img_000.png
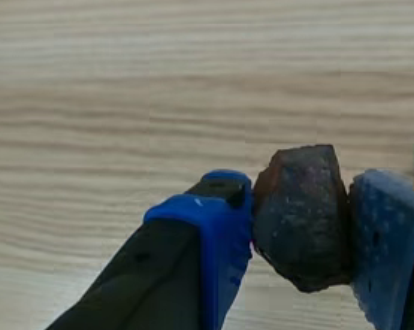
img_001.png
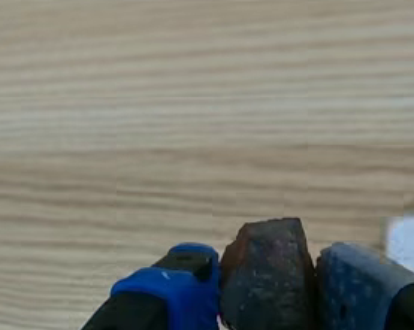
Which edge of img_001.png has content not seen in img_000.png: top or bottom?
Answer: top
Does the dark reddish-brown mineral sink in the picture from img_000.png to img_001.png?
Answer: yes
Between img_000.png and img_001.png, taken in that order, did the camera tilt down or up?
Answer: up
